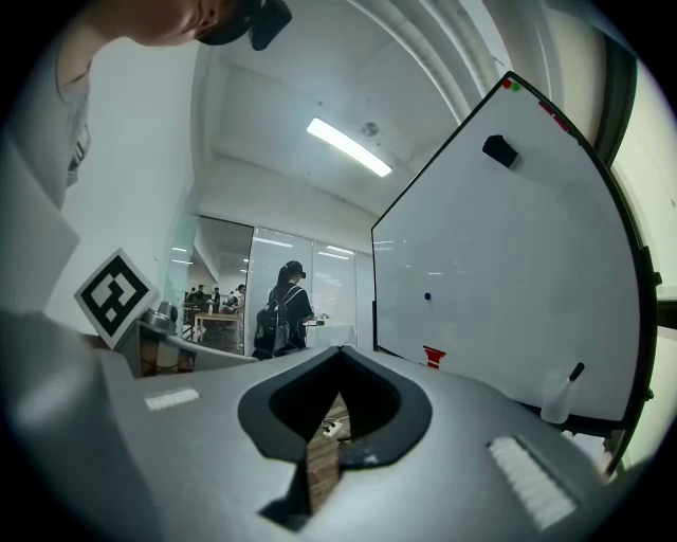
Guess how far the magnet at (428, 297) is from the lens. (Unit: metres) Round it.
0.6
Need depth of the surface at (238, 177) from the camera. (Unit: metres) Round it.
2.3
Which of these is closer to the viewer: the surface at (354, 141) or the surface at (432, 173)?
surface at (432, 173)
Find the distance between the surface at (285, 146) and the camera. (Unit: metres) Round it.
2.1
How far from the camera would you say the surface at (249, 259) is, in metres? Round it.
2.3
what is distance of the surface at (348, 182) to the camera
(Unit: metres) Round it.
2.9
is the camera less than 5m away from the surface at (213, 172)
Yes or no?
Yes
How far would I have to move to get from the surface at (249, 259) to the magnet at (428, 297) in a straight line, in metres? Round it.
2.5
